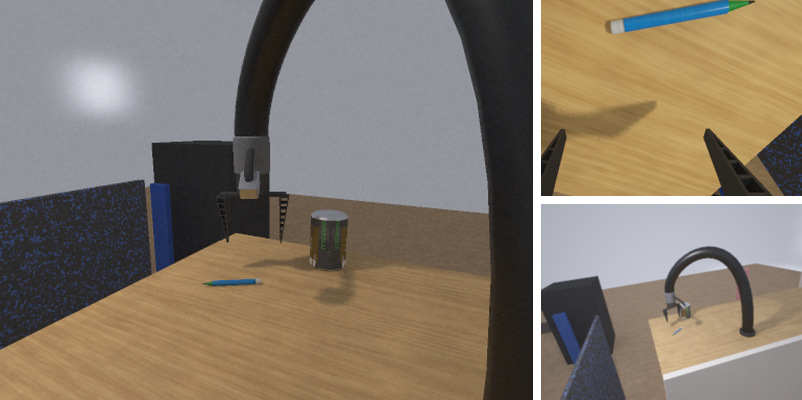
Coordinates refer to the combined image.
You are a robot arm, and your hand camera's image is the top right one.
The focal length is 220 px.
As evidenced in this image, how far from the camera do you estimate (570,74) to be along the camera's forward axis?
0.183m

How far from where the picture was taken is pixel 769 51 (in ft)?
0.684

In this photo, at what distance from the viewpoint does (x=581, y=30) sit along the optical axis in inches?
6.55

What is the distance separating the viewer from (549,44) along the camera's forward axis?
166mm

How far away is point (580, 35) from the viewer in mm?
168

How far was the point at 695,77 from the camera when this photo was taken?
8.21 inches

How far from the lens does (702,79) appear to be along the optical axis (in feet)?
0.692

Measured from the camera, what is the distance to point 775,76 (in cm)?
22.3
